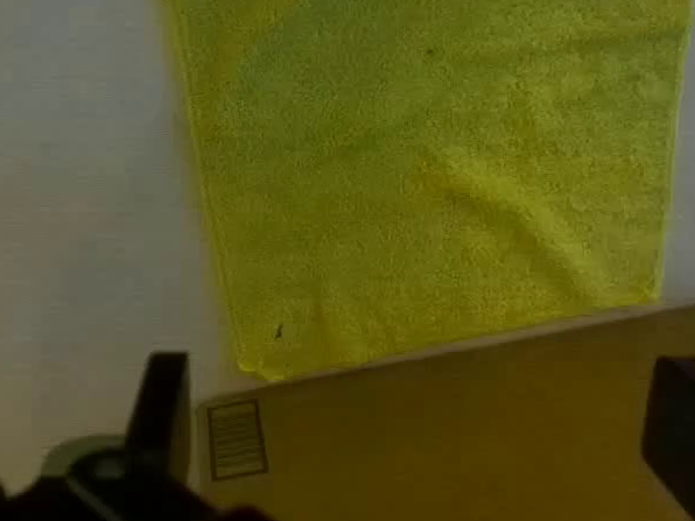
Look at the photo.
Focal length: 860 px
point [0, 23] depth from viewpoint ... 48 centimeters.
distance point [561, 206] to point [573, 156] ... 4 centimeters.
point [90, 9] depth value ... 48 centimeters.
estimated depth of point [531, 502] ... 53 centimeters.
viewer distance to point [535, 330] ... 66 centimeters.
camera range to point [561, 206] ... 60 centimeters.
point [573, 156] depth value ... 59 centimeters.
